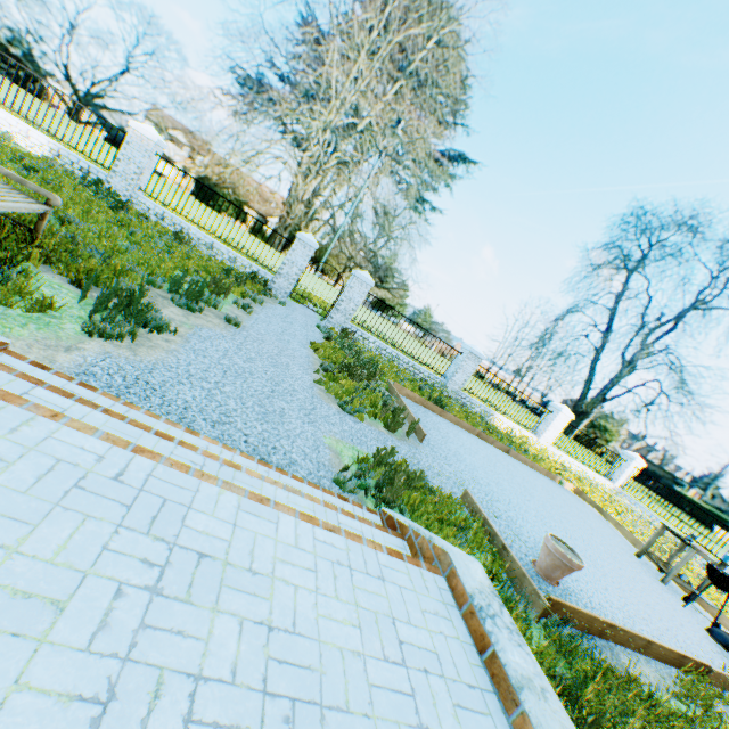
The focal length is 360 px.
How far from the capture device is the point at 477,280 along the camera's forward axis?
6750 cm

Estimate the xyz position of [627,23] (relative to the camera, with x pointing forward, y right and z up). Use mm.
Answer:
(46750, 33675, 43755)

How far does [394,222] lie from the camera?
6544cm

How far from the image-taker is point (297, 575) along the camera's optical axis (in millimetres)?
1738

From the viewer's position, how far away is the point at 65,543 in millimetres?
1273

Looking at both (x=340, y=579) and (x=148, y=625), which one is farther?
(x=340, y=579)

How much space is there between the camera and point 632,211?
56344mm

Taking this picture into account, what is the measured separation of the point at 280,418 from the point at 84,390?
7.02 ft

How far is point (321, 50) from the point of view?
2050 inches

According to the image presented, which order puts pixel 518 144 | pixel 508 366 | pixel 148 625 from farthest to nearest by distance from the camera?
pixel 508 366
pixel 518 144
pixel 148 625

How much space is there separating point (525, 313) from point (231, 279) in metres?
66.1

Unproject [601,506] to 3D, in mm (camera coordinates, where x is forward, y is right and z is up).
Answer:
(11461, 7468, -4459)

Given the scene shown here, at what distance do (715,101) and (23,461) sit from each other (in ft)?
244

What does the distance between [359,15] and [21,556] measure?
227 ft

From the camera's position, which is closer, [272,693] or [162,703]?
[162,703]

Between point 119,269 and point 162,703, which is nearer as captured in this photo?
point 162,703

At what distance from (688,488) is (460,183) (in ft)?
199

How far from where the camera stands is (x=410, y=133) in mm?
58938

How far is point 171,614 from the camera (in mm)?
1270

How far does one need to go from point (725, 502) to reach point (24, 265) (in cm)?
7951

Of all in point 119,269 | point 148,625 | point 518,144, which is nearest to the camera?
point 148,625

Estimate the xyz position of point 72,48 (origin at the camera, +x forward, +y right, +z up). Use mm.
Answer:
(43969, -35244, 38129)

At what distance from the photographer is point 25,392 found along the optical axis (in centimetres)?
204
